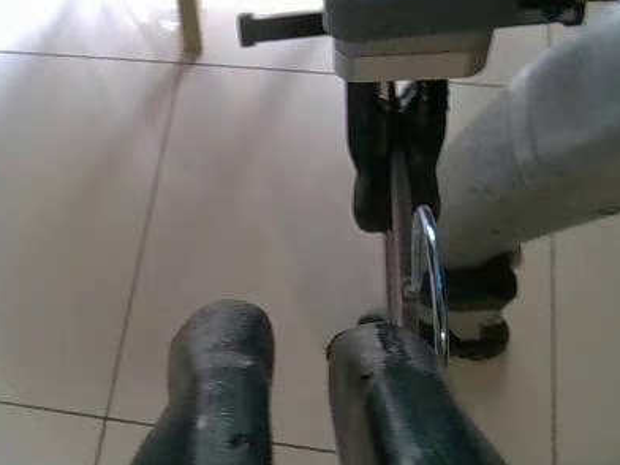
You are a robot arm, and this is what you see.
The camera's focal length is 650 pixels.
Is the surface at (614, 51) nearer the camera than the surface at (530, 449) is? yes
what depth is the surface at (181, 291) at approx. 85.8 centimetres
So how far is the surface at (242, 228) from the surface at (181, 291)? approx. 12.1 centimetres
is the surface at (367, 389) closer than 10 centimetres to the camera yes
Please report the distance between the lens and the surface at (555, 419). approx. 79.4 centimetres
Which is the closer of the two, the surface at (612, 122) or the surface at (242, 228)? the surface at (612, 122)
How long would a straight line from the surface at (555, 419) to the surface at (612, 122) be? approx. 54.4 centimetres
